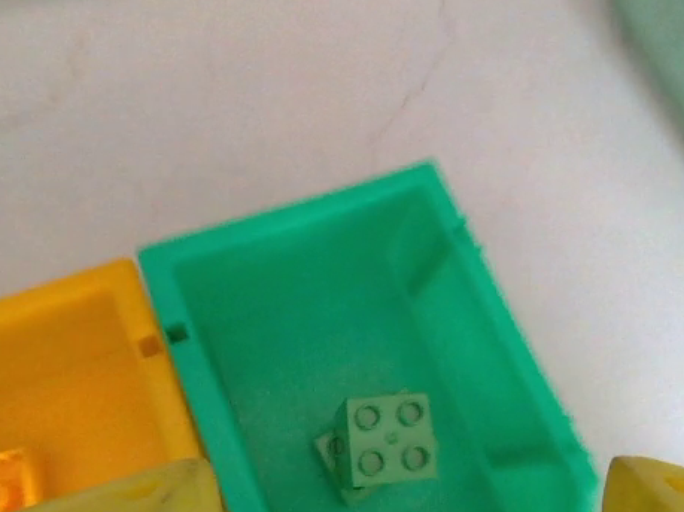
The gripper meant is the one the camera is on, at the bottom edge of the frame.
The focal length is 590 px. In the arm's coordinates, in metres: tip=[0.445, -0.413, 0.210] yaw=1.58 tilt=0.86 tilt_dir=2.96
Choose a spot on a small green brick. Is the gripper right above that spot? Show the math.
Small green brick: pixel (386, 439)
Spot straight below the gripper: (322, 506)
Gap right in the picture ≈ 0.018 m
Gap up in the picture ≈ 0.022 m
Picture right, in the arm's axes = (cos(yaw), sin(yaw)) = (cos(1.58), sin(1.58)) = (-0.009, 1.000)
Picture up, in the arm's axes = (-sin(yaw), cos(yaw)) = (-1.000, -0.009)
Move = gap right · picture right + gap up · picture up = 0.018 · (-0.009, 1.000) + 0.022 · (-1.000, -0.009) = (-0.022, 0.018) m
Goal = tip + move = (0.445, -0.413) + (-0.022, 0.018) = (0.423, -0.395) m
Length of the move = √((-0.022)² + 0.018²) = 0.028 m
Lined up (within 0.02 m)? 0.028 ≥ 0.02, so no
